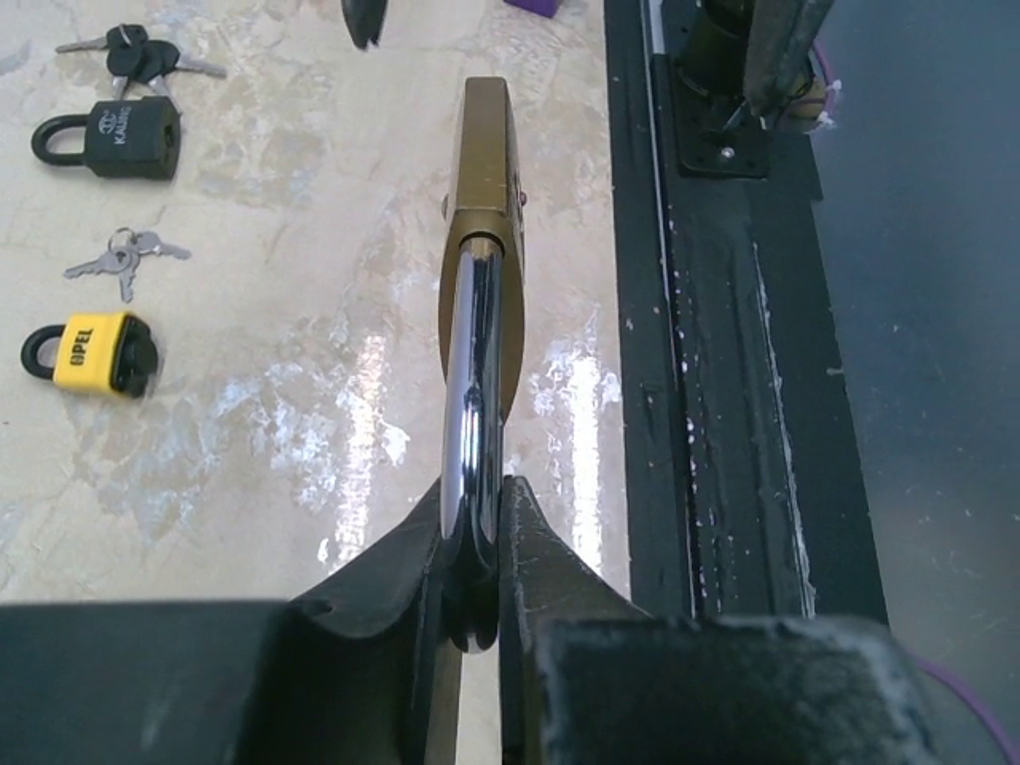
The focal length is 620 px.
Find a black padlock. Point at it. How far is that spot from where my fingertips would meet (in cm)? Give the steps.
Where the fingertips would meet: pixel (485, 490), depth: about 14.8 cm
Black padlock: pixel (133, 136), depth: about 40.1 cm
Forward = object depth - fingertip depth = 40.1 - 14.8 = 25.3 cm
Right of the fingertips: about -24.5 cm
Down from the fingertips: about -18.8 cm
Straight-line distance = sqrt(forward^2 + right^2 + down^2) = sqrt(25.3^2 + (-24.5)^2 + (-18.8)^2) = 39.9 cm
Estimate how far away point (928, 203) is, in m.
0.480
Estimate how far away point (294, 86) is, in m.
0.464
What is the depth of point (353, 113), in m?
0.461
